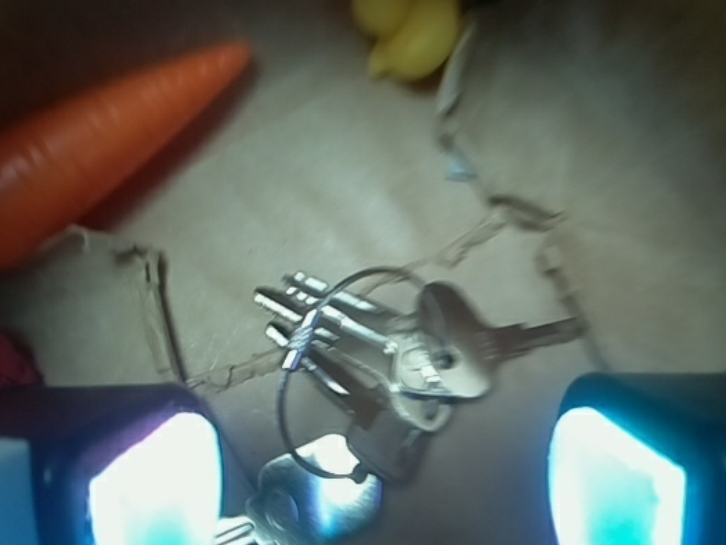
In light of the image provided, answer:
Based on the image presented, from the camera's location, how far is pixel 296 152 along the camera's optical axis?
5.52 inches

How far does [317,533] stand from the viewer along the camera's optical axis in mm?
111

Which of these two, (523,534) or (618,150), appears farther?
(618,150)

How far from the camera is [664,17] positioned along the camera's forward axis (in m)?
0.126

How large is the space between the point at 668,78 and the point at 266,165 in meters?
0.129

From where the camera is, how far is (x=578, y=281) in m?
0.133

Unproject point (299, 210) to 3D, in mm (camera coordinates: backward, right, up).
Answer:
(-136, -19, 18)

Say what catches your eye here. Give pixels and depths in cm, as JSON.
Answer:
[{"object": "silver keys", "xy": [382, 367], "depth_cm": 12.4}]

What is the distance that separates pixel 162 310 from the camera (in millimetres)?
124

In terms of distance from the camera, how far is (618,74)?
0.461 ft

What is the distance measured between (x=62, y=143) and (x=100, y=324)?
48 mm

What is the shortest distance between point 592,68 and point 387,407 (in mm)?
126

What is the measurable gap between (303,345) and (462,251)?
0.175ft

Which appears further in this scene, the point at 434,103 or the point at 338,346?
the point at 434,103

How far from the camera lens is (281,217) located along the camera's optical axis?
5.33 inches

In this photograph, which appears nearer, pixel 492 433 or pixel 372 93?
pixel 492 433

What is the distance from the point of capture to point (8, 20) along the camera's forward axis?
0.098m

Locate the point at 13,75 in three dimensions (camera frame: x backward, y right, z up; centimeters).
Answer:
(-10.6, -8.7, 4.9)
